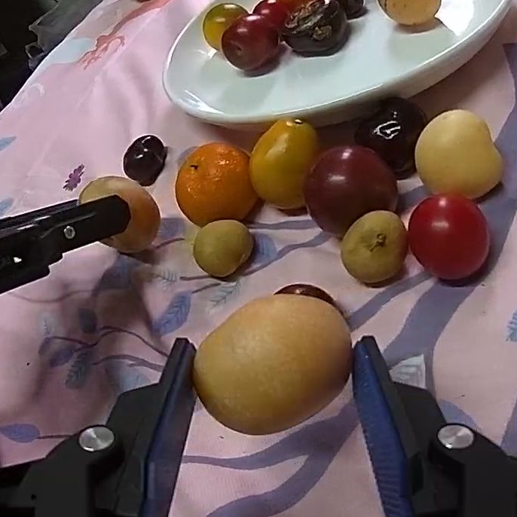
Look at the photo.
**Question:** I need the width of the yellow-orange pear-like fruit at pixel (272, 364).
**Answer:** 0.042 meters or so.

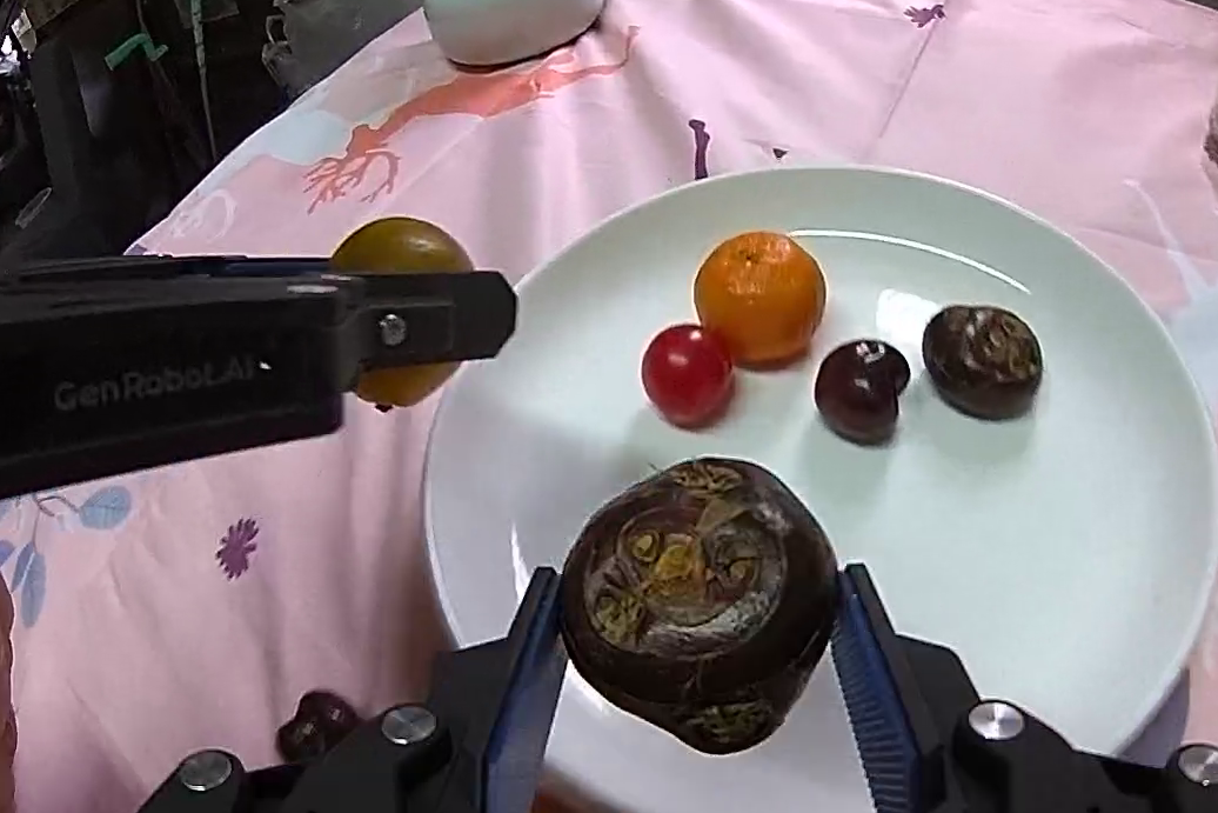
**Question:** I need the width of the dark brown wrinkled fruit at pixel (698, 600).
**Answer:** 0.043 meters or so.

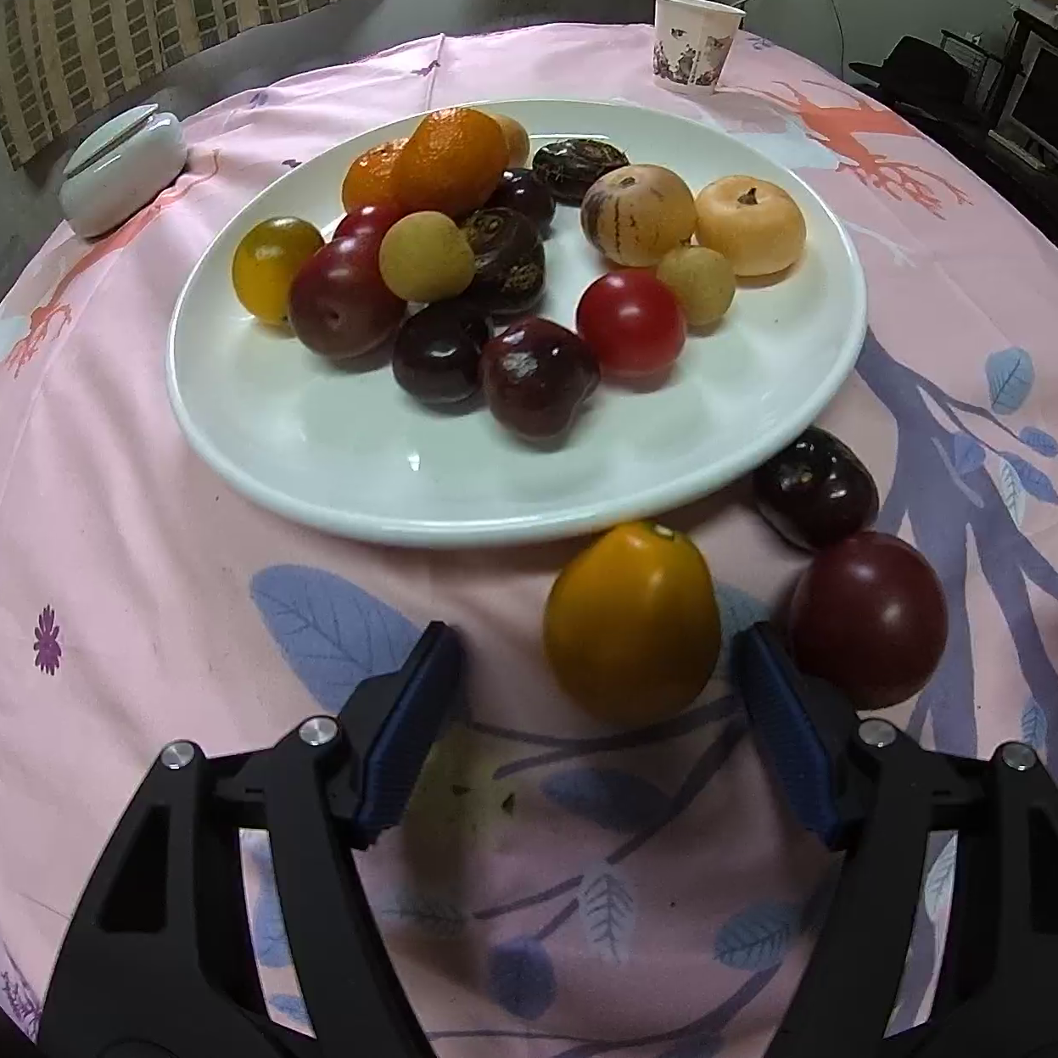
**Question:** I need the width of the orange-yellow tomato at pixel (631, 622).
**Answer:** 0.038 meters or so.

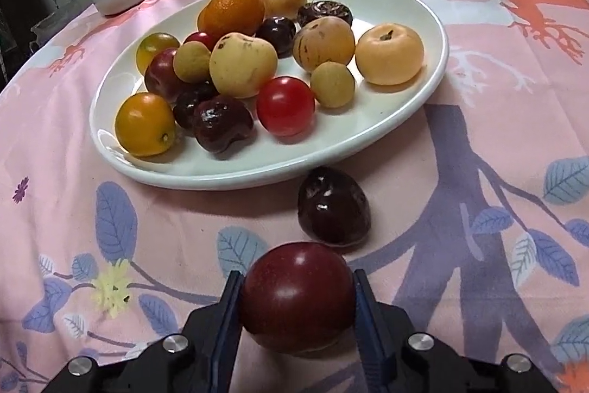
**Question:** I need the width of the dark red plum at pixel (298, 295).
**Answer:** 0.039 meters or so.

